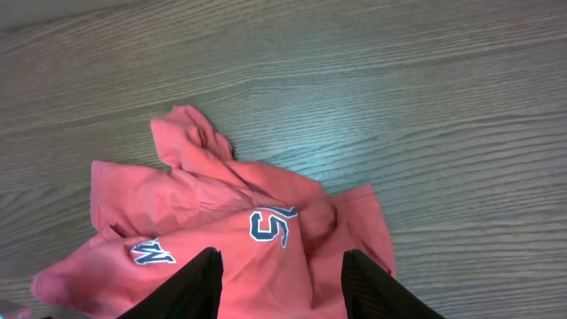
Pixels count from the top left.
[INFO] forward distance from the jaw tips along the gripper's axis to the red cloth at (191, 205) (inches): 9
[INFO] the red cloth L/R of the jaws: left
